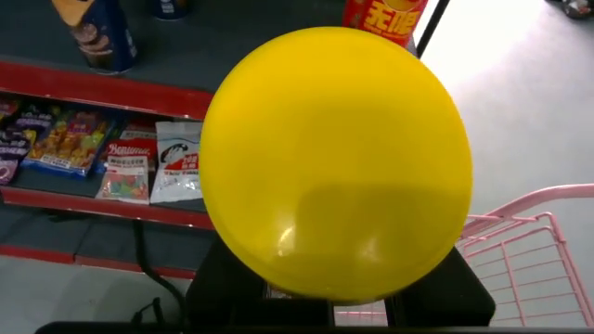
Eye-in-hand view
Could you figure out which of pixel column 186, row 70 and pixel column 547, row 129 is farther away?
Pixel column 547, row 129 is the farther one.

From this vantage point, how far off is pixel column 578, row 141, in cm?
Pixel column 578, row 141 sits about 178.6 cm away.

Distance of pixel column 18, row 190 from the lens, in cm?
73.2 cm, roughly.

What is the distance between the camera and pixel column 182, row 185, in cm?
75.3 cm from the camera.

Distance of pixel column 179, row 62 from the lens, in cm?
About 43.0 cm from the camera.

How far is pixel column 578, row 141 away from pixel column 179, row 62, in cm?
Just about 225.9 cm.

